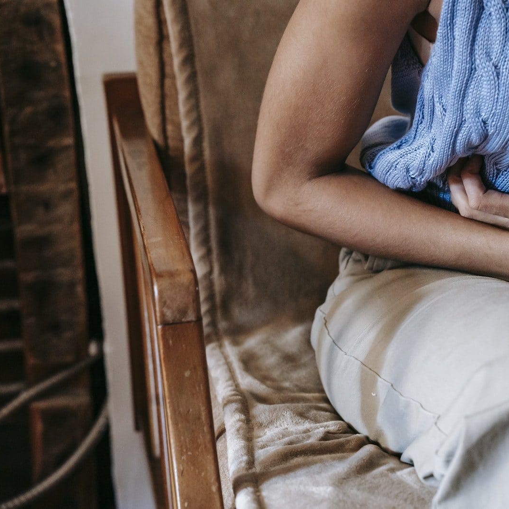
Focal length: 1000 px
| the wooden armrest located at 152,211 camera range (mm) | 948 |
